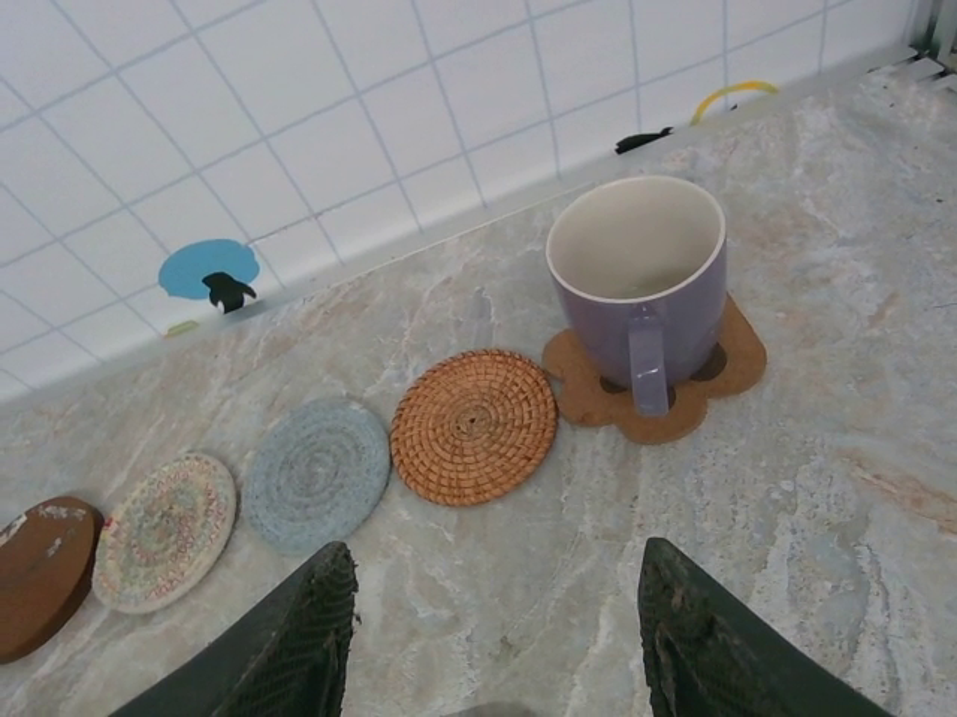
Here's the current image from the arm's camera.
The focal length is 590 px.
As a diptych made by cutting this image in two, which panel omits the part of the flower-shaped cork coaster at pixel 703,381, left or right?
Left.
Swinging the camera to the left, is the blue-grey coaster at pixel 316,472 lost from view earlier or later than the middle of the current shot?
Later.
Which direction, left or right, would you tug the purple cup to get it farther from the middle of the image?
Right.
